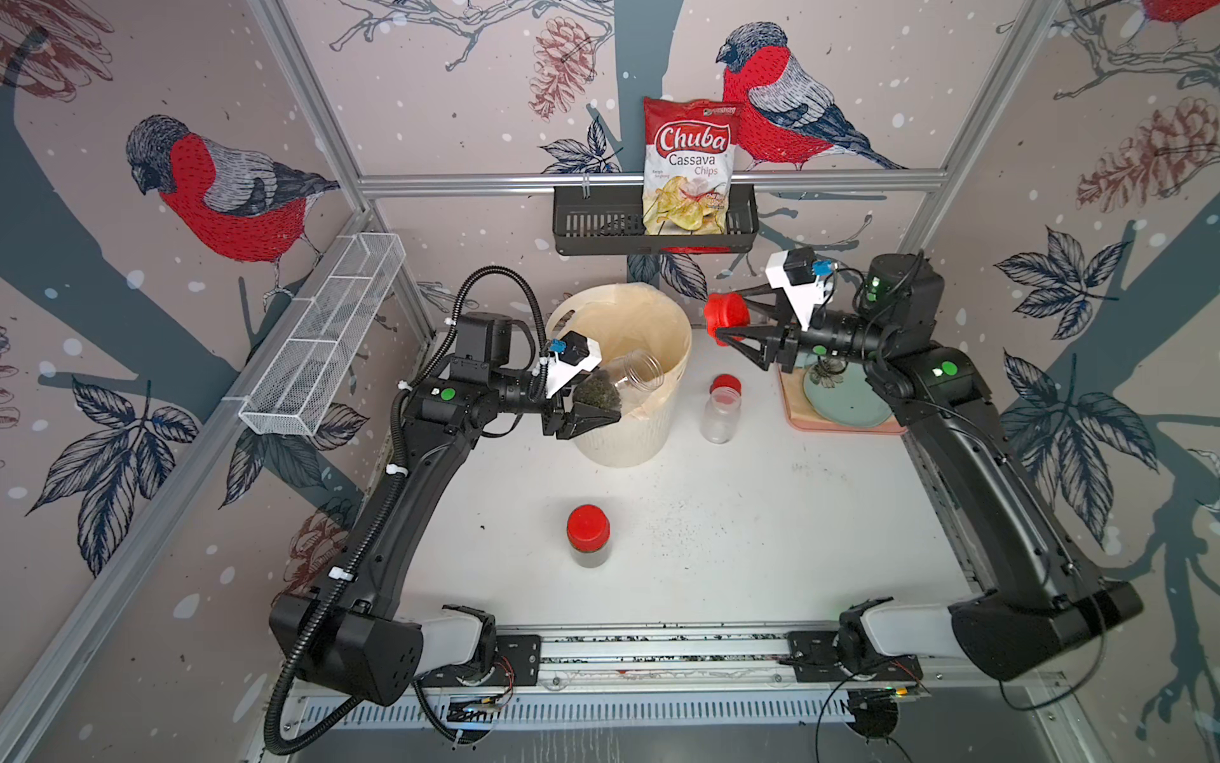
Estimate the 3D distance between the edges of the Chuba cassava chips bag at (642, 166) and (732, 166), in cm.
17.1
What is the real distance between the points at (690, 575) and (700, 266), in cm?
72.2
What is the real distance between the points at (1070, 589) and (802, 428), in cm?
65.2
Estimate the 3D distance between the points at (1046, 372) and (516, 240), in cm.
105.0
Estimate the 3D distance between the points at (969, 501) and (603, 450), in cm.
59.7
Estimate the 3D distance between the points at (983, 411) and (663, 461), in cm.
62.6
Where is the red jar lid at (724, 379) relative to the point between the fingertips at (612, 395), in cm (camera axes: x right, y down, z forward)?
26.1, -1.1, 46.0
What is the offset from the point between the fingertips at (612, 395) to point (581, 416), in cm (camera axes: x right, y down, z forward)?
-3.8, 2.3, -7.2
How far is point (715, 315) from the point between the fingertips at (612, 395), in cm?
18.6
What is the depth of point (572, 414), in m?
0.59
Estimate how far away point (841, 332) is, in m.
0.53
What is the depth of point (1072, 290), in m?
0.71
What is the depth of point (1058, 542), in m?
0.40
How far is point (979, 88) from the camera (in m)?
0.85
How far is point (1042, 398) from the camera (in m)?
0.77
